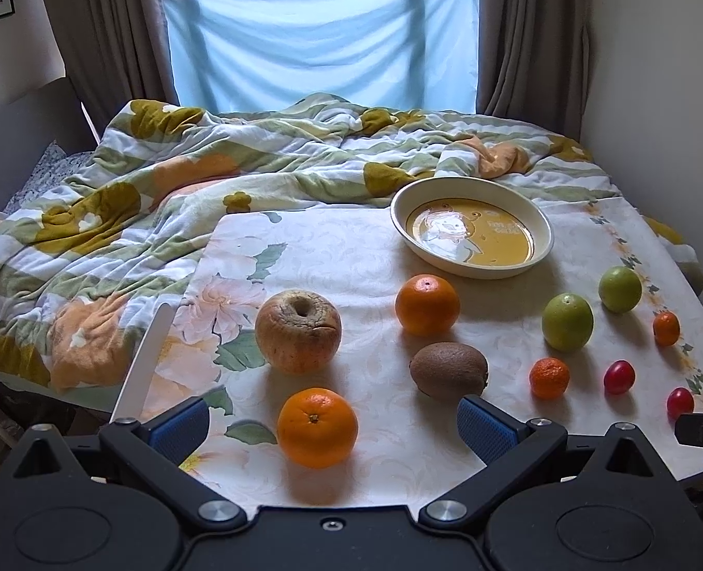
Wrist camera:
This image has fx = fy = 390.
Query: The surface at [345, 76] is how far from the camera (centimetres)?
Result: 145.2
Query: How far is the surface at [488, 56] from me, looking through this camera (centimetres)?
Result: 125.7
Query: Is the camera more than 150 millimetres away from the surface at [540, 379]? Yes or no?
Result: Yes
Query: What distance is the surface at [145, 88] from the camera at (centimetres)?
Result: 125.5
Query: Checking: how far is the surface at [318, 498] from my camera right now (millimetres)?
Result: 241
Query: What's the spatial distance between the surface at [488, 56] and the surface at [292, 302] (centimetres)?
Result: 145.0
